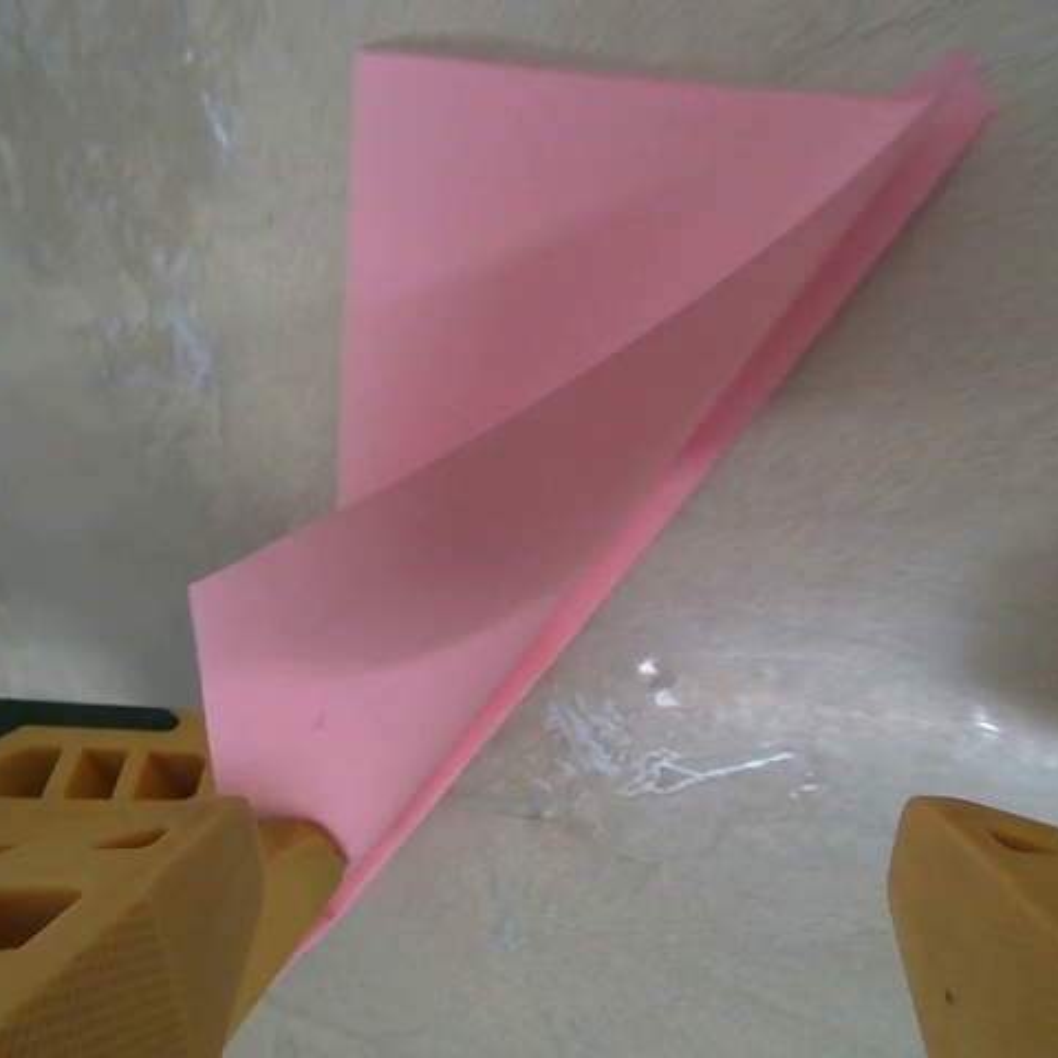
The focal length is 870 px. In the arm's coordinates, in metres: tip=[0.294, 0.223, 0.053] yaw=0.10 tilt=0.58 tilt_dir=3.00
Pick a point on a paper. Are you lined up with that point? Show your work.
Paper: at (598, 263)
Where the gripper would land: (729, 678)
Error right in the image ≈ -0.021 m
Error up in the image ≈ 0.058 m
Image right, in the arm's axes = (cos(yaw), sin(yaw)) = (cos(0.10), sin(0.10)) = (0.995, 0.100)
Image up, in the arm's axes = (-sin(yaw), cos(yaw)) = (-0.100, 0.995)
Move = error right × image right + error up × image up = -0.021 × (0.995, 0.100) + 0.058 × (-0.100, 0.995) = (-0.027, 0.056) m
New position = tip + move = (0.294, 0.223) + (-0.027, 0.056) = (0.267, 0.279) m
Distance to move = √((-0.027)² + 0.056²) = 0.062 m
Lined up (within 0.02 m)? 0.062 ≥ 0.02, so no
